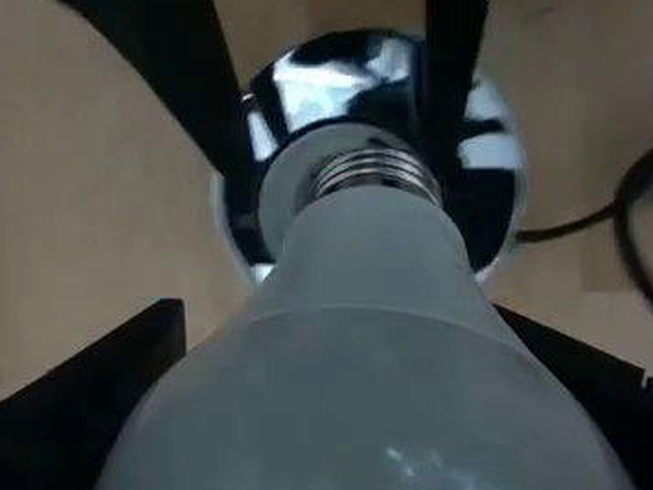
Distance of pixel (67, 297) from camera < 10 centimetres? (yes/no)
No.
Estimate, in the real 3D scene, the distance from pixel (216, 233) to pixel (302, 341). Reply in plain English.
Pixel (216, 233) and pixel (302, 341) are 15.9 centimetres apart.
what depth is pixel (302, 341) at
Reply in plain English.
The estimated depth of pixel (302, 341) from the camera is 6.3 centimetres.
Tell me the distance from the viewpoint to pixel (8, 227). Reply in plain English.
The camera sees pixel (8, 227) at a depth of 22.5 centimetres.
Checking: how far is pixel (216, 233) from my camera right now? Reply in plain English.
The distance from the camera to pixel (216, 233) is 21.7 centimetres.
How far is pixel (630, 262) from where the picture was taken? Reply in plain English.
The estimated depth of pixel (630, 262) from the camera is 20.8 centimetres.
Quick one: depth of pixel (229, 100)? Reply in plain English.
Looking through the camera, pixel (229, 100) is about 12.6 centimetres away.
So how far away from us is pixel (232, 140) in this picture? Reply in plain English.
The depth of pixel (232, 140) is 12.7 centimetres.
